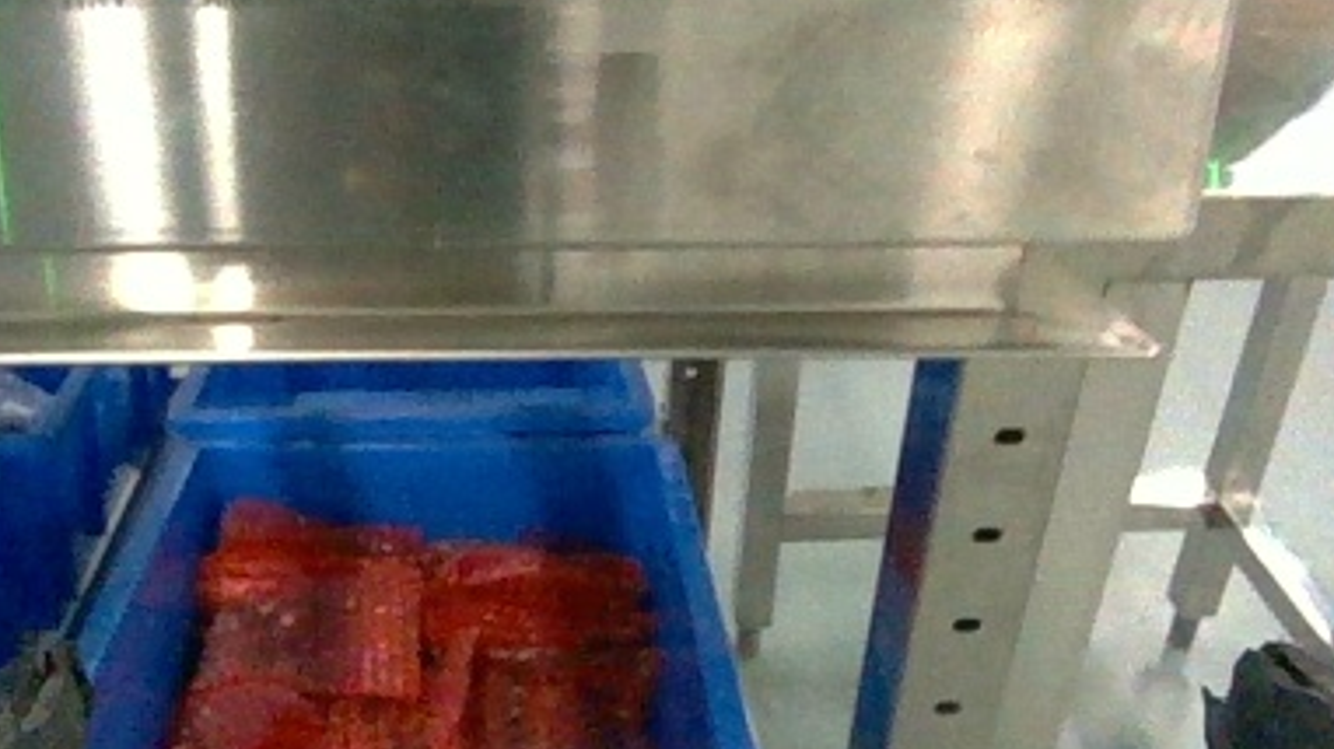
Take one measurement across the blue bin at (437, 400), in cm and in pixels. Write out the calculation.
Physical size ≈ 34.5 cm
Endpoints: (173, 404), (649, 398)
Size in pixels = √((649 − 173)² + (404 − 398)²) = 476 px
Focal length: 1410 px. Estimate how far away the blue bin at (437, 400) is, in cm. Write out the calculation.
Depth = focal length × physical size / size in pixels = 1410 × 34.5 / 476 = 102.2 cm
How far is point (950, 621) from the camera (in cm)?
60.0
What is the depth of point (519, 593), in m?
0.91
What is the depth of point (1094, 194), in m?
0.35
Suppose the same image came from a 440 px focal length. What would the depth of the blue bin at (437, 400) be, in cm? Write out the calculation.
Depth = focal length × physical size / size in pixels = 440 × 34.5 / 476 = 31.9 cm
